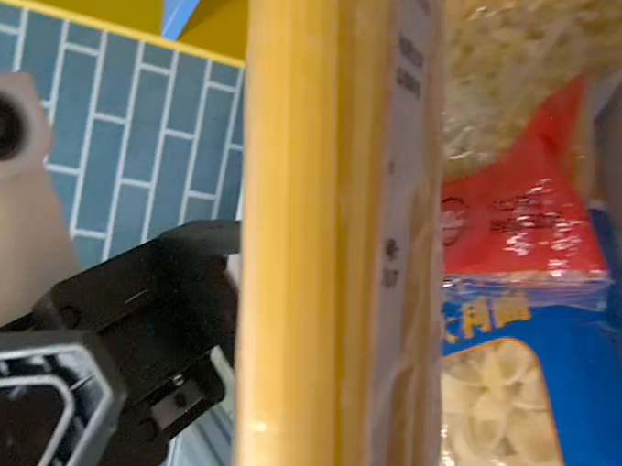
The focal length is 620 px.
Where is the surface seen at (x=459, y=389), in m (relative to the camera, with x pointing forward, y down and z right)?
(0.288, 0.067, 0.067)

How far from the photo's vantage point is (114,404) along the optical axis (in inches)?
4.66

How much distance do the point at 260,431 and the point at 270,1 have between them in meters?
0.04

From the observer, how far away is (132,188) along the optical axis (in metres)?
0.71

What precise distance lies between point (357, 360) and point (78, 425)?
0.09m

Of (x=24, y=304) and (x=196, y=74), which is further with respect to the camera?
(x=196, y=74)

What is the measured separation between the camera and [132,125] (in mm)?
703

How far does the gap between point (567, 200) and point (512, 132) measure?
0.04 metres

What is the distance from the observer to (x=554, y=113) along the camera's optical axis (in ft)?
0.83

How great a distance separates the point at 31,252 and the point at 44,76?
52.0 cm

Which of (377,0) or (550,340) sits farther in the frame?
(550,340)

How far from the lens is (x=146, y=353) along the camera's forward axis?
208 mm

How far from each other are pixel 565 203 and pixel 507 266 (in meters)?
0.04

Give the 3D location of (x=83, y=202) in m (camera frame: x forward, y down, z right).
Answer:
(0.693, -0.031, -0.258)

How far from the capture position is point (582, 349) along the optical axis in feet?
0.82

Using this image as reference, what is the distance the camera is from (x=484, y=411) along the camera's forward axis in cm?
27.9

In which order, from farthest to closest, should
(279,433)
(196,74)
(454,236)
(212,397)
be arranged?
1. (196,74)
2. (454,236)
3. (212,397)
4. (279,433)

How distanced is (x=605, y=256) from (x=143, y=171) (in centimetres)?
56.9

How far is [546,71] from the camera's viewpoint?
26.1 centimetres

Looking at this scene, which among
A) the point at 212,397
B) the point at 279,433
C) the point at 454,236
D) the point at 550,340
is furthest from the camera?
the point at 454,236

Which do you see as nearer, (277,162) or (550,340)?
(277,162)

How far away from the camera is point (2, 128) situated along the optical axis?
18.9 centimetres

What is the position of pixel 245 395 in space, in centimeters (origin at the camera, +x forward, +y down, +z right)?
(6.0, 1.5, -0.6)
